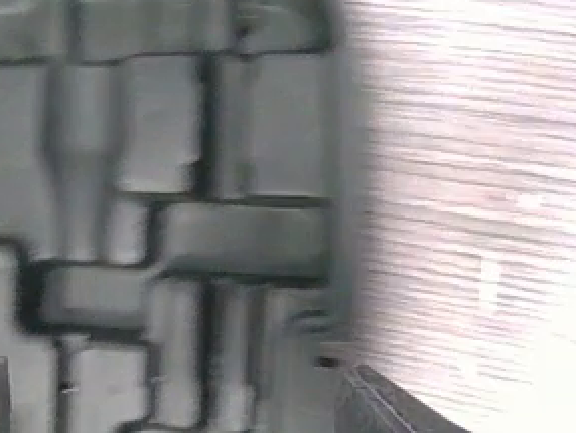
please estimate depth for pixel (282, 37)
23 cm

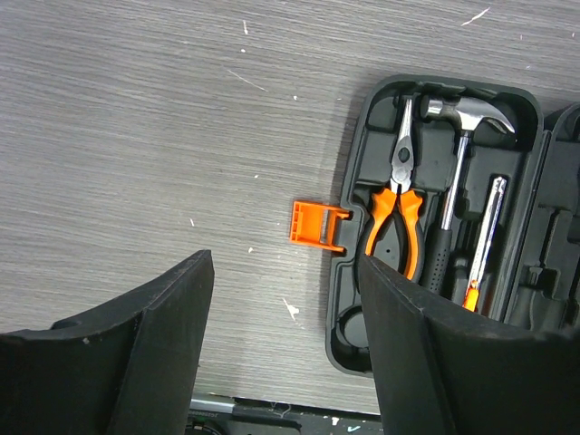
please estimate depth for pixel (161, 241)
32 cm

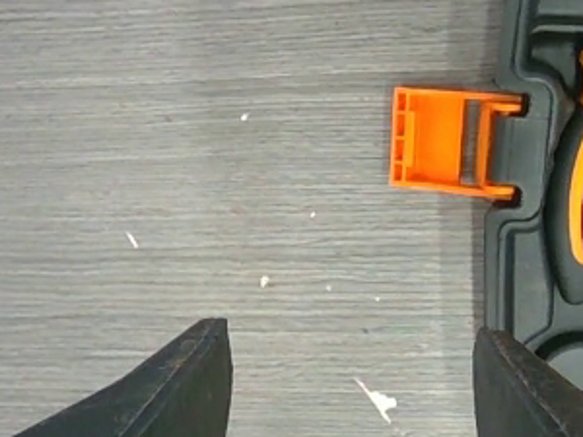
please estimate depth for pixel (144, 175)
31 cm

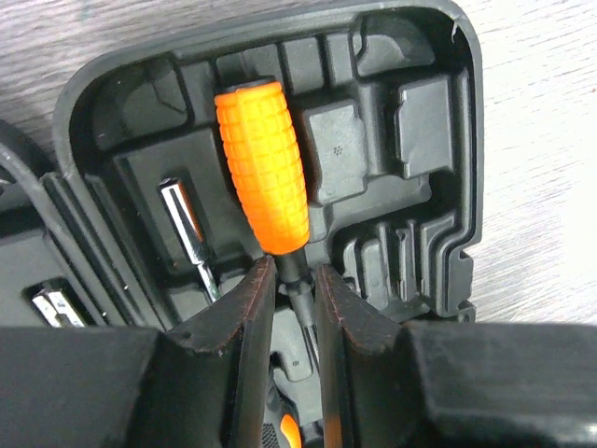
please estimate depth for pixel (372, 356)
5 cm

